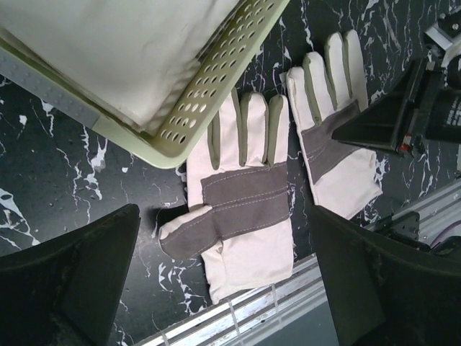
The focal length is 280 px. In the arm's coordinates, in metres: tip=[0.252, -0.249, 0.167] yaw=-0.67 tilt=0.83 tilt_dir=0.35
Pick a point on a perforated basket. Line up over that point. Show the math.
Perforated basket: at (21, 66)
Spot straight below the gripper: (147, 168)
Gap right in the image ≈ -0.088 m
Gap up in the image ≈ 0.076 m
Image right, in the arm's axes = (cos(yaw), sin(yaw)) = (cos(-0.67), sin(-0.67)) = (0.784, -0.621)
Image up, in the arm's axes = (-sin(yaw), cos(yaw)) = (0.621, 0.784)
Move = gap right × image right + gap up × image up = -0.088 × (0.784, -0.621) + 0.076 × (0.621, 0.784) = (-0.022, 0.114) m
Goal = tip + move = (0.252, -0.249) + (-0.022, 0.114) = (0.230, -0.135) m
Distance to move = √((-0.022)² + 0.114²) = 0.116 m
Lined up before moving (within 0.02 m)? 0.116 ≥ 0.02, so no
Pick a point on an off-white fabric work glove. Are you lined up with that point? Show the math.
Off-white fabric work glove: at (327, 95)
Spot straight below the gripper: (147, 168)
Gap right in the image ≈ 0.225 m
Gap up in the image ≈ 0.080 m
Image right, in the arm's axes = (cos(yaw), sin(yaw)) = (cos(-0.67), sin(-0.67)) = (0.784, -0.621)
Image up, in the arm's axes = (-sin(yaw), cos(yaw)) = (0.621, 0.784)
Move = gap right × image right + gap up × image up = 0.225 × (0.784, -0.621) + 0.080 × (0.621, 0.784) = (0.226, -0.077) m
Goal = tip + move = (0.252, -0.249) + (0.226, -0.077) = (0.478, -0.326) m
Distance to move = √(0.226² + (-0.077)²) = 0.239 m
Lined up (within 0.02 m)? 0.239 ≥ 0.02, so no
